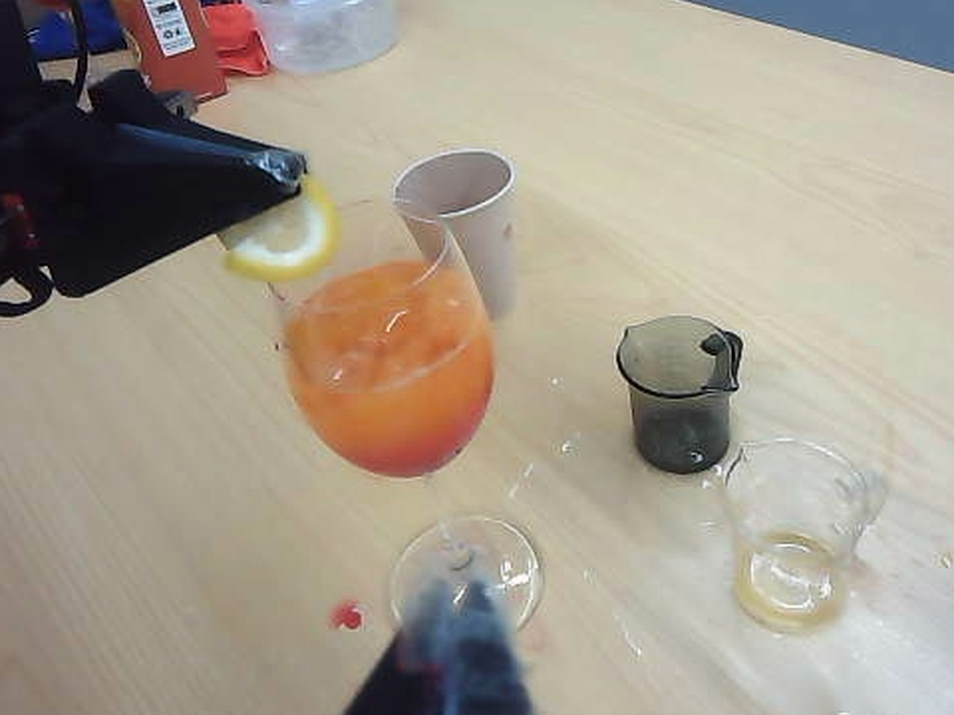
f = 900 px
The fingertips would come level with the lemon slice after a forward move of 22 centimetres.
Only counting the approach direction, the goblet is forward of the fingertip plane by 19 centimetres.
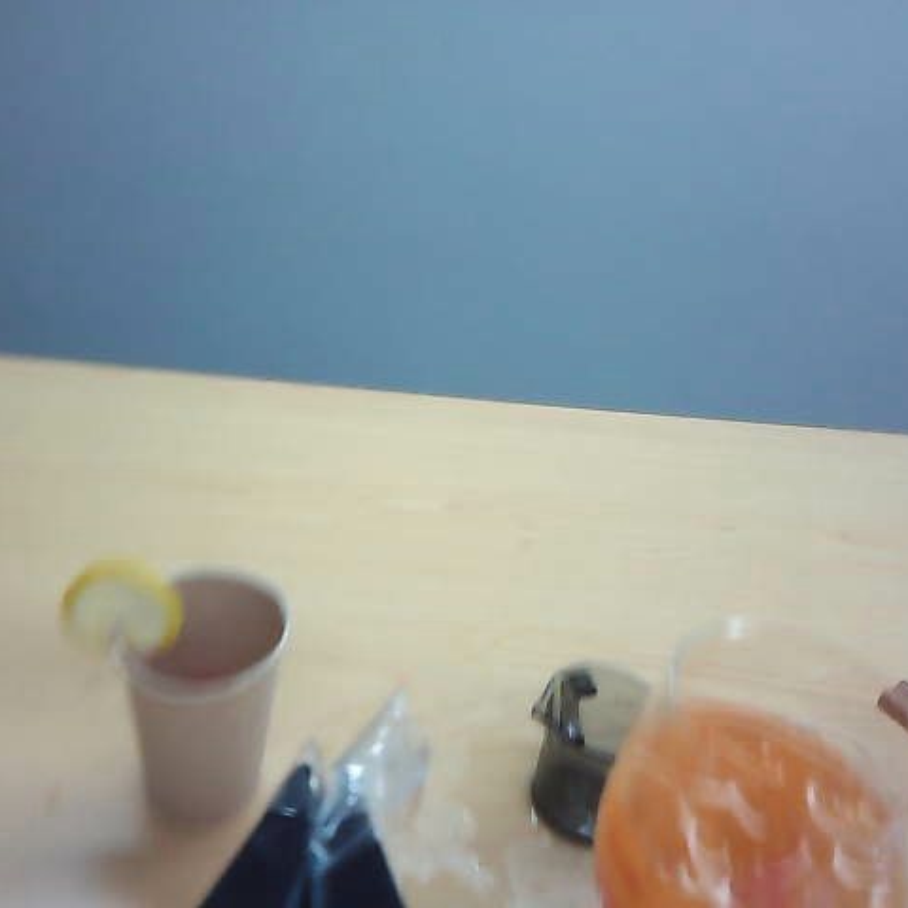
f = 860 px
The fingertips would come level with the cup at column 203, row 706 after a forward move of 18 centimetres.
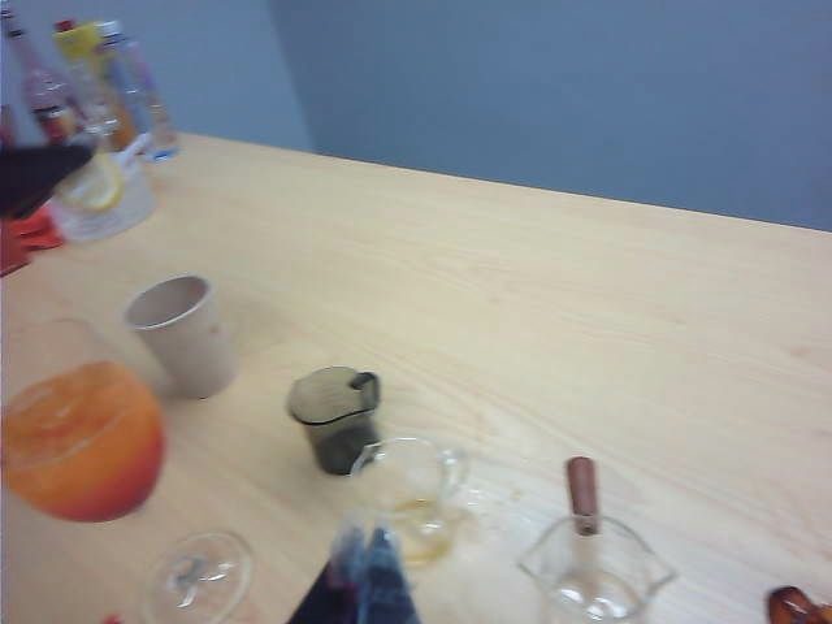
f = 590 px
The fingertips would come level with the plain white tapered paper cup at column 183, row 333 after a forward move of 34 centimetres.
